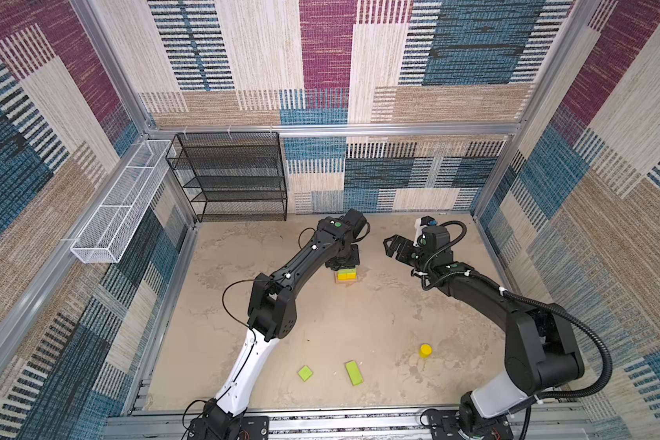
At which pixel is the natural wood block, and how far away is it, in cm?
(337, 280), 102.3 cm
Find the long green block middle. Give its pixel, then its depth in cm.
(354, 372), 83.5 cm
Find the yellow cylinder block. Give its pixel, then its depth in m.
(426, 350), 0.859 m
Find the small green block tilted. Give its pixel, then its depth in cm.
(305, 372), 83.4 cm
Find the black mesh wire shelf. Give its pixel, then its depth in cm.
(229, 176), 112.0 cm
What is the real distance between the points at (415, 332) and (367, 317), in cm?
15.2
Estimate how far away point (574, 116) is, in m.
0.78
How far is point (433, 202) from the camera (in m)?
1.24
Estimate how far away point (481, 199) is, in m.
1.20
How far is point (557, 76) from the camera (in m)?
0.83
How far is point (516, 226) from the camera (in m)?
1.02
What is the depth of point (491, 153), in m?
1.06
